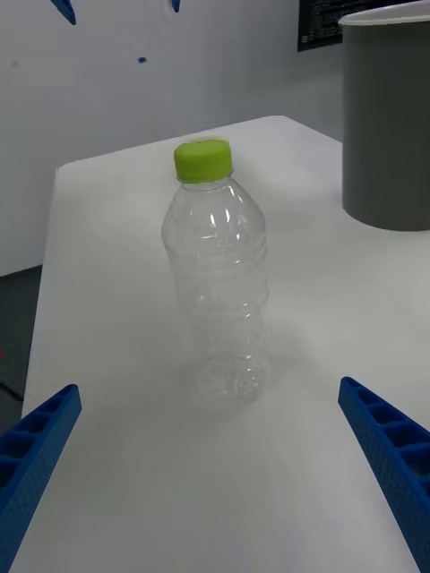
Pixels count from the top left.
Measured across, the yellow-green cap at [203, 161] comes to 2.9 cm.
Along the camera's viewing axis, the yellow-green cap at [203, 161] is 18.0 cm out.
